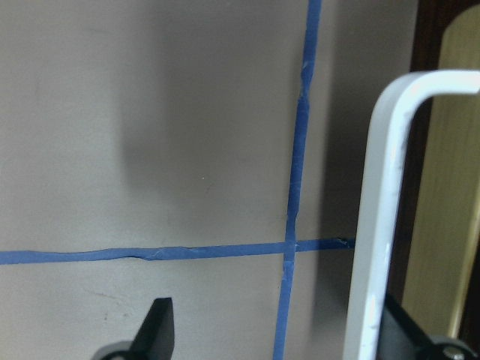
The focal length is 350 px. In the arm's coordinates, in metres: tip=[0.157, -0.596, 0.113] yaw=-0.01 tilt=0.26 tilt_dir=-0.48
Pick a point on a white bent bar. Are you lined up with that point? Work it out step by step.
White bent bar: at (375, 226)
Going straight down, the gripper lands at: (222, 220)
Offset right in the image: about 0.047 m
Offset up in the image: about 0.037 m
Image right, in the arm's axes = (cos(yaw), sin(yaw)) = (cos(-0.01), sin(-0.01)) = (1.000, -0.010)
Image up, in the arm's axes = (-sin(yaw), cos(yaw)) = (0.010, 1.000)
Move = offset right * image right + offset up * image up = 0.047 * (1.000, -0.010) + 0.037 * (0.010, 1.000) = (0.047, 0.037) m
New position = tip + move = (0.157, -0.596) + (0.047, 0.037) = (0.204, -0.559) m
Length of the move = sqrt(0.047^2 + 0.037^2) = 0.060 m
Lined up (within 0.02 m)? 0.060 >= 0.02, so no
